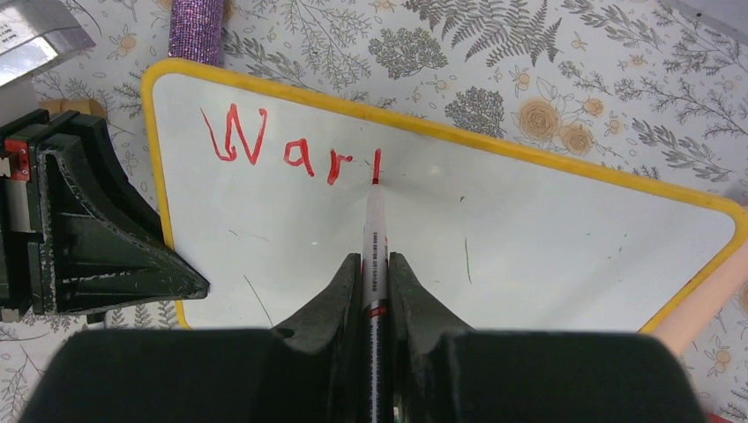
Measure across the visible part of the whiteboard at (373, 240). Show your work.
True size ≈ 29.4 cm
Endpoints: (157, 186), (666, 313)
Size in pixels = sqrt((666 - 157)^2 + (313 - 186)^2) = 525 px
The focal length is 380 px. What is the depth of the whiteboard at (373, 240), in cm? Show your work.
Distance from the camera = focal length * true size / size in pixels = 380 * 29.4 / 525 = 21.3 cm
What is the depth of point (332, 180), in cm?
19.3
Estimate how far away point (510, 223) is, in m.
0.194
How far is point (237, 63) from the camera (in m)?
0.350
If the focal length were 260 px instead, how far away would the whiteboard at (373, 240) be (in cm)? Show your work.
Distance from the camera = focal length * true size / size in pixels = 260 * 29.4 / 525 = 14.6 cm
